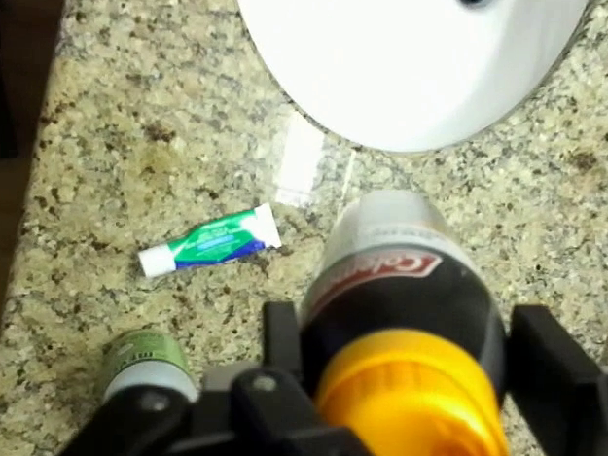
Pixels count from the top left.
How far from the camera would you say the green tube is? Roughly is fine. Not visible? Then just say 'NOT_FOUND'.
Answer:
About 58 cm
